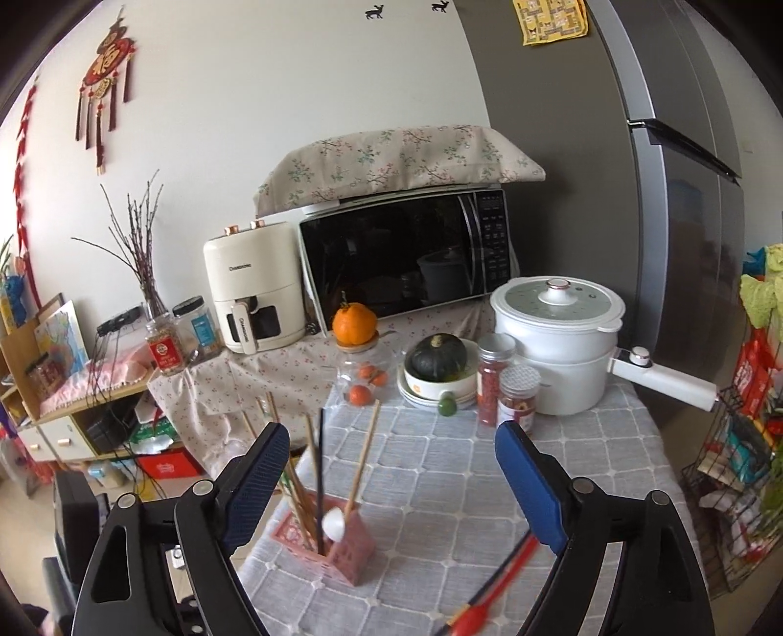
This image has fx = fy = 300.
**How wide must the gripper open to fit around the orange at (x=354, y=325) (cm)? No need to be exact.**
7

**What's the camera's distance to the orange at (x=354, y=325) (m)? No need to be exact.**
0.50

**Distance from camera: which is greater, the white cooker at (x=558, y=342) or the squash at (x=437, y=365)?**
squash

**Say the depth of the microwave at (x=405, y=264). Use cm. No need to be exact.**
60

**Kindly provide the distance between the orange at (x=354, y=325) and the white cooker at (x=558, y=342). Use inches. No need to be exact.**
13

